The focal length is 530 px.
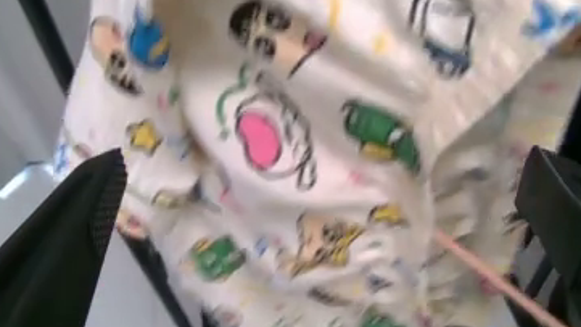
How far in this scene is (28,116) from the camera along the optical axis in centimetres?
150.9

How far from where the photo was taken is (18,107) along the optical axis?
1.476 m

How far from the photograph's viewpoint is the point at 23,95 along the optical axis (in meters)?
1.450

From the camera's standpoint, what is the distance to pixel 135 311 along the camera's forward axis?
129.5cm

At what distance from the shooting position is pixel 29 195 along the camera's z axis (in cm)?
156.2

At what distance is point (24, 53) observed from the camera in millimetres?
1346
